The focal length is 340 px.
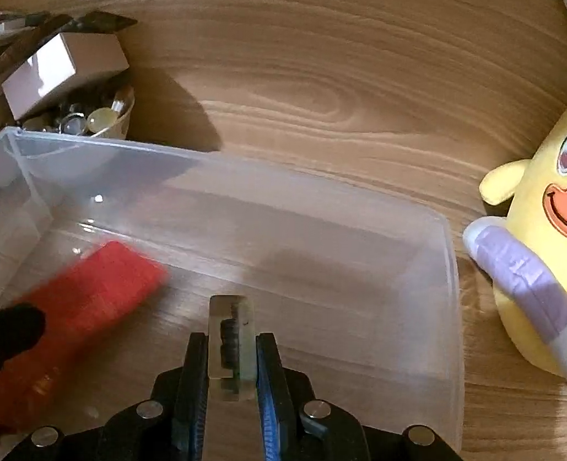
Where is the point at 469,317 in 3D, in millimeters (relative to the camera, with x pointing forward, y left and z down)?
(202, -129, 54)

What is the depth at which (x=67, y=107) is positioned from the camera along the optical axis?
0.201 meters

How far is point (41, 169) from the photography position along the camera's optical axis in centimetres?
17.4

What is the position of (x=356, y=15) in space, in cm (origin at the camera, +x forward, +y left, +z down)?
(18.9, -5.4, -14.1)

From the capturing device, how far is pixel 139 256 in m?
0.192

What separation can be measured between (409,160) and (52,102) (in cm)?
27.3

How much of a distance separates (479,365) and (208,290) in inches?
6.98

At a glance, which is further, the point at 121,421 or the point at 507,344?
the point at 507,344

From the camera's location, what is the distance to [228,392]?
0.104 meters

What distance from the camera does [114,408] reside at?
13.4cm

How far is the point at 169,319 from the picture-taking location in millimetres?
172

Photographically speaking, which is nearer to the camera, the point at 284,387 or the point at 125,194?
the point at 284,387

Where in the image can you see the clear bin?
(448,280)

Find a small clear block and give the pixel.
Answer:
(232, 336)

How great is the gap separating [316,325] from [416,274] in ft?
0.205

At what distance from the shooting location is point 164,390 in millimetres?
82

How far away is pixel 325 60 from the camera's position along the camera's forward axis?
0.710ft

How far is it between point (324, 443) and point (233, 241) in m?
0.133

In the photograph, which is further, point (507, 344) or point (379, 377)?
point (507, 344)
